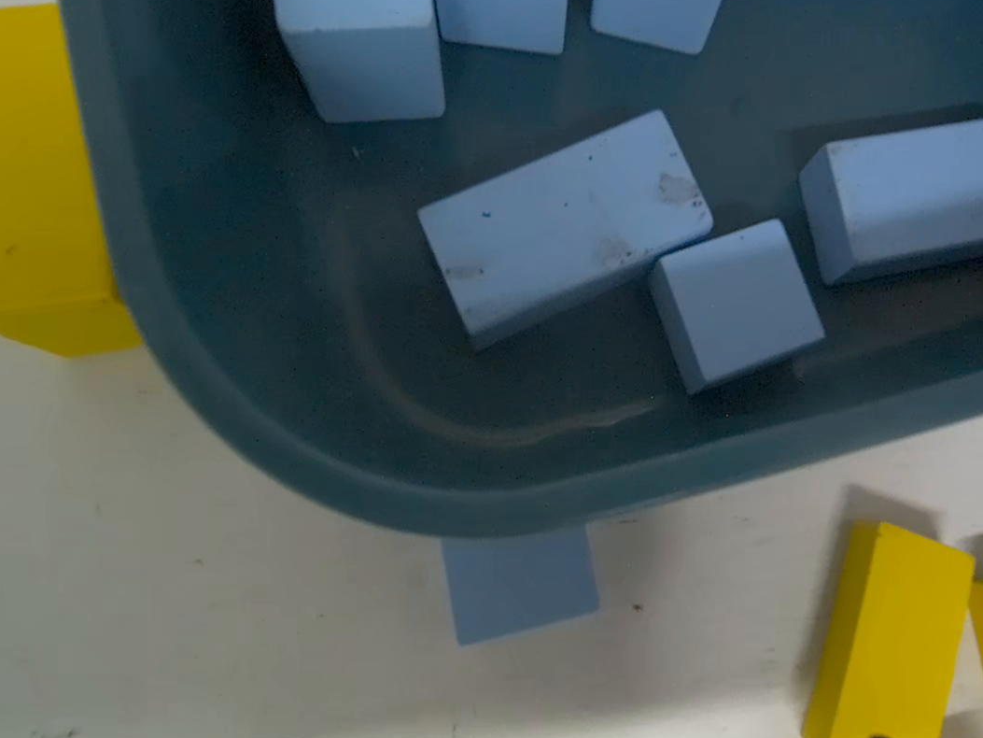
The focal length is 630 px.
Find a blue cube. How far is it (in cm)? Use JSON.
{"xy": [729, 289], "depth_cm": 14.0}
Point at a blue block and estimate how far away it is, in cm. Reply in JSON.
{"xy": [934, 195], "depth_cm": 14.9}
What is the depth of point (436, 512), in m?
0.079
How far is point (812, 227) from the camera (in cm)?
15.8
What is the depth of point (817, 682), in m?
0.148
